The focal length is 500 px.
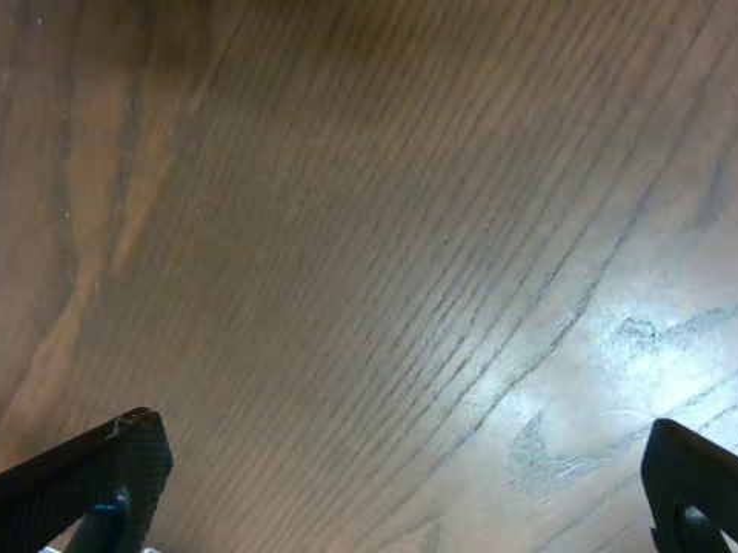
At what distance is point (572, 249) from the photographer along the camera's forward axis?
184mm

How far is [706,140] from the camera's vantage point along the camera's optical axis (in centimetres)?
16.4

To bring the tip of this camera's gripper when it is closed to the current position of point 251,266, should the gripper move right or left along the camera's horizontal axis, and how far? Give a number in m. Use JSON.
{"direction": "left", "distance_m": 0.052}

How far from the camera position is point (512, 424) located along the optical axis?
0.213 m

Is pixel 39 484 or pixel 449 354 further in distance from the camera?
pixel 449 354

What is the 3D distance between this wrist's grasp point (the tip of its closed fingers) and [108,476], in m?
0.049

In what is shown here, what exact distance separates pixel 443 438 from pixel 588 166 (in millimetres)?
129

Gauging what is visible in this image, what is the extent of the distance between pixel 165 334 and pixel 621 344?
0.624ft

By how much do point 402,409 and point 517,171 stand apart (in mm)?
111

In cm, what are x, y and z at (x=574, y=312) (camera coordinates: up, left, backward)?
(-1.4, -8.1, -19.2)

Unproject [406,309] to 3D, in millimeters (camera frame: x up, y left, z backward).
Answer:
(-13, -16, -201)

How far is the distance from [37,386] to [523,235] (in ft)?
0.746

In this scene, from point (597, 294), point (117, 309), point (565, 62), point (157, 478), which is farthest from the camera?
point (117, 309)

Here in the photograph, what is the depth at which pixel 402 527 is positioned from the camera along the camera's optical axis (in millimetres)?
241

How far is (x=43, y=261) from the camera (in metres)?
0.215

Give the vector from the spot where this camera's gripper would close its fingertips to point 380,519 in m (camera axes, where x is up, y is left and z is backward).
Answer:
(-0.083, 0.000, -0.146)

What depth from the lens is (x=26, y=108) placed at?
0.193 metres

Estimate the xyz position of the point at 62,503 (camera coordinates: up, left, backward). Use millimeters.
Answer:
(-32, 43, -72)

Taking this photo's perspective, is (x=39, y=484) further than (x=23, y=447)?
No

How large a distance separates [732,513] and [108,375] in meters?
0.235

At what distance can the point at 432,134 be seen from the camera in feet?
0.577

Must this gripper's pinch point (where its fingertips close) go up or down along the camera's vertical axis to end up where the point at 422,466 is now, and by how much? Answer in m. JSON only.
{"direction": "down", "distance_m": 0.052}

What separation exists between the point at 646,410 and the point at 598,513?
0.058 meters

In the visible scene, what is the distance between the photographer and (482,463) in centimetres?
22.2

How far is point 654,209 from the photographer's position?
0.174 meters

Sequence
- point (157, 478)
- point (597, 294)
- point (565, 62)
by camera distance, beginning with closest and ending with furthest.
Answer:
point (157, 478) → point (565, 62) → point (597, 294)

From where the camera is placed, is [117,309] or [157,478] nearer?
[157,478]
